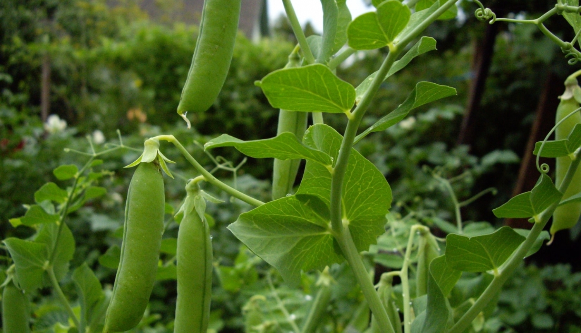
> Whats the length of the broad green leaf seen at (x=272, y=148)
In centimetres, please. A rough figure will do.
5 centimetres
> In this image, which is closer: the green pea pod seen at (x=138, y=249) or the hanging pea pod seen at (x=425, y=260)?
The green pea pod
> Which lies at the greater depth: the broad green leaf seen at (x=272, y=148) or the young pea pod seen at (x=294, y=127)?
The young pea pod
